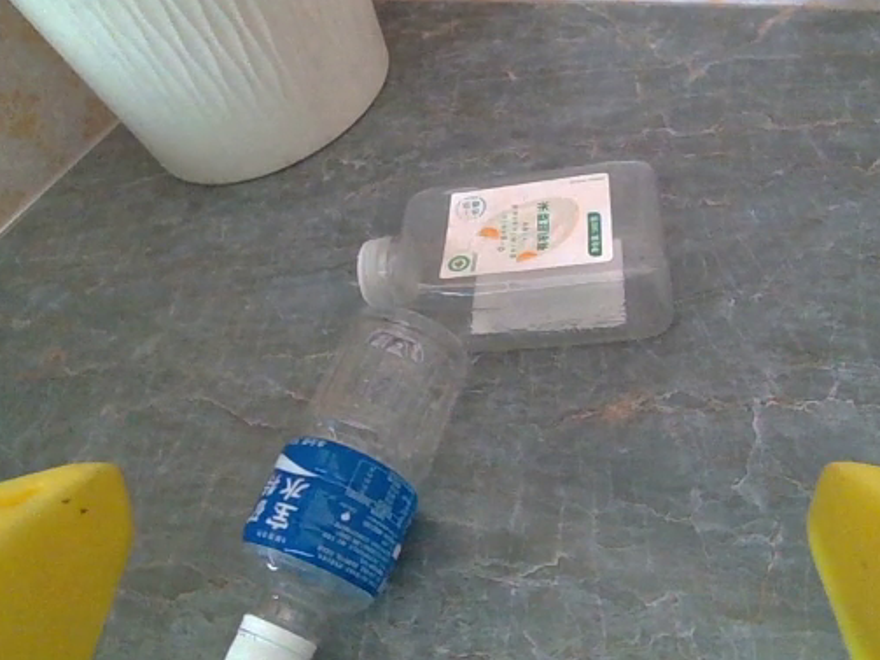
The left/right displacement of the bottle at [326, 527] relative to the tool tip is 2 in to the left.
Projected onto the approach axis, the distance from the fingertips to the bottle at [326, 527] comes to 5 in.
